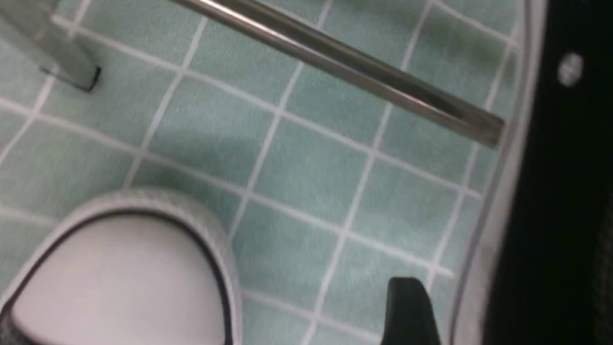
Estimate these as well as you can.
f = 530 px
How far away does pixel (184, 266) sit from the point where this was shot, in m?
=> 0.179
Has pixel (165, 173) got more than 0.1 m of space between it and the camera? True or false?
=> true
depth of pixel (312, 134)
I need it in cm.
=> 24.5
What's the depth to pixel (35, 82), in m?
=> 0.225
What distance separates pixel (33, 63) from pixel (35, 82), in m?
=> 0.008
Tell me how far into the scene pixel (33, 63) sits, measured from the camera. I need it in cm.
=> 22.6
